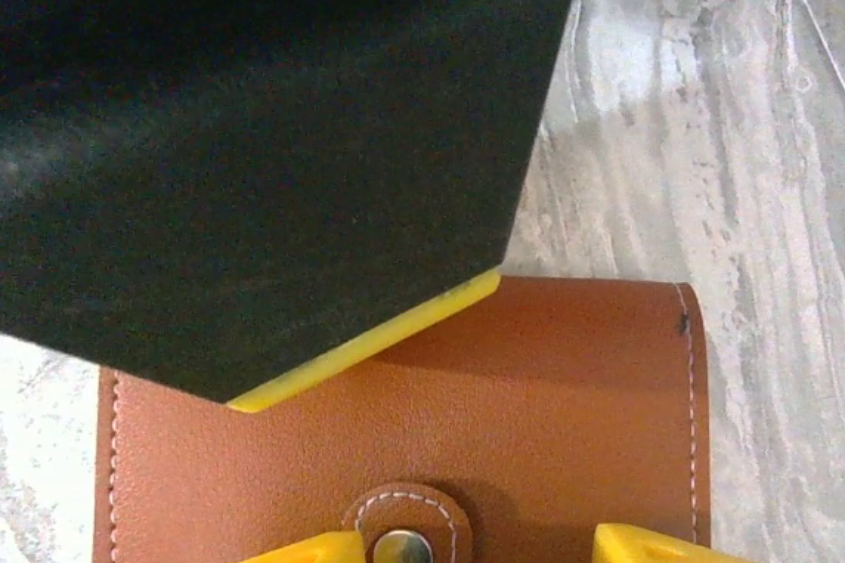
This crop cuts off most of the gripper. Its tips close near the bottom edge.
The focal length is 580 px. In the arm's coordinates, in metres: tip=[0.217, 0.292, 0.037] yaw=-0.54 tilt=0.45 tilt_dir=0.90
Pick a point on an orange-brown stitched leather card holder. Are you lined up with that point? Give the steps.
Orange-brown stitched leather card holder: pixel (539, 418)
Spot straight below the gripper: (480, 548)
Error right in the image ≈ 0.010 m
Error up in the image ≈ 0.021 m
Image right, in the arm's axes = (cos(yaw), sin(yaw)) = (cos(-0.54), sin(-0.54)) = (0.858, -0.514)
Image up, in the arm's axes = (-sin(yaw), cos(yaw)) = (0.514, 0.858)
Move = error right × image right + error up × image up = 0.010 × (0.858, -0.514) + 0.021 × (0.514, 0.858) = (0.019, 0.013) m
New position = tip + move = (0.217, 0.292) + (0.019, 0.013) = (0.236, 0.305) m
Length of the move = √(0.019² + 0.013²) = 0.023 m
Lined up (within 0.02 m)? 0.023 ≥ 0.02, so no
